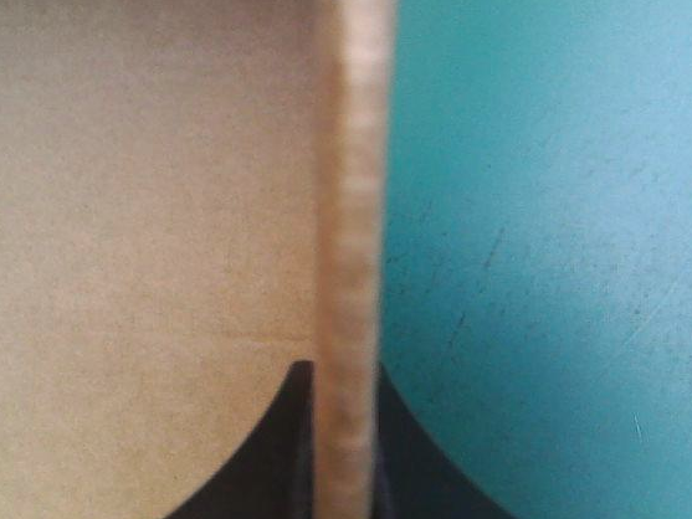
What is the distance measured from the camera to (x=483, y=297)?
348 mm

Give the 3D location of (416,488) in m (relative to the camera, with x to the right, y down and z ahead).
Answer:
(0.009, 0.028, 0.077)

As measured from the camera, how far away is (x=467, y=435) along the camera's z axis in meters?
0.338

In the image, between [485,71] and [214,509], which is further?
[485,71]

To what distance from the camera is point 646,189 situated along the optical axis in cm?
32.3

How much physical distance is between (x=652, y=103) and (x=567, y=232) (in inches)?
3.17

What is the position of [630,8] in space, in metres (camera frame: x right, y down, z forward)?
(0.157, -0.139, 0.342)

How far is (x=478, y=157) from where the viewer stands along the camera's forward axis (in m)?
0.363

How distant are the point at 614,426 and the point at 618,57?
19.6 cm

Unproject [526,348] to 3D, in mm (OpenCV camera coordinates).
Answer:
(96, 47, 334)

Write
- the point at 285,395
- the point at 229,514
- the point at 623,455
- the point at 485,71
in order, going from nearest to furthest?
the point at 229,514
the point at 285,395
the point at 623,455
the point at 485,71

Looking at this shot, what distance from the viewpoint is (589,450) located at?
1.028 ft

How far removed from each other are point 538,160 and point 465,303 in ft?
0.297

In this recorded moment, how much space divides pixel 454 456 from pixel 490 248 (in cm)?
11.6

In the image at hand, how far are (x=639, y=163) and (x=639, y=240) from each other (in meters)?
0.041

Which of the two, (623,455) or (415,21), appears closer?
(623,455)

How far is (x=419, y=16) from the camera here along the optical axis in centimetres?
39.7

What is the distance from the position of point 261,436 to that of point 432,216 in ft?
0.953

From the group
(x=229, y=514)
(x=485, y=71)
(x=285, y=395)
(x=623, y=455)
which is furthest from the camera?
(x=485, y=71)

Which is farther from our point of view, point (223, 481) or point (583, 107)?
point (583, 107)

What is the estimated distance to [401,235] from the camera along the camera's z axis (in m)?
0.374

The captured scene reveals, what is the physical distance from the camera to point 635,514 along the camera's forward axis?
0.301 m

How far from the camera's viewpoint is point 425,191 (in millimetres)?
373
